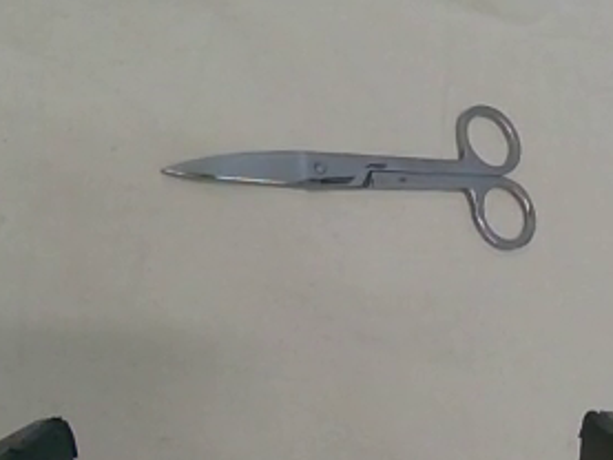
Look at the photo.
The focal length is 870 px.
> How far away from the viewer does the surface at 98,279 sit?
around 225 mm
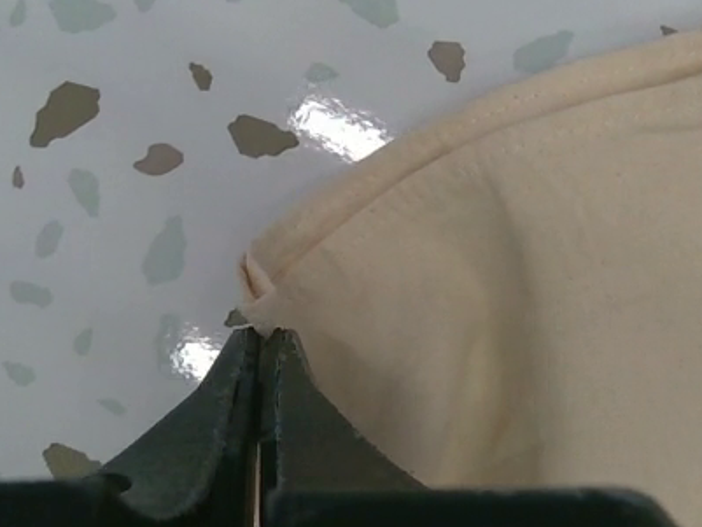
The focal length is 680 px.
> How far away from the viewer does the surface at 168,342 sit?
around 185 mm
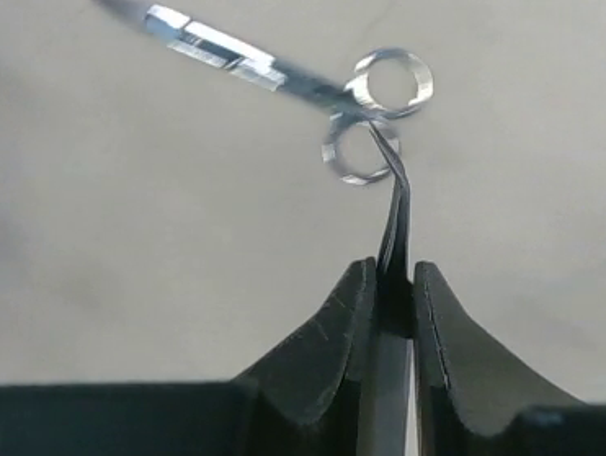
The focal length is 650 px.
> How far away from the viewer does the surface at 556,38 sit?
around 227 mm
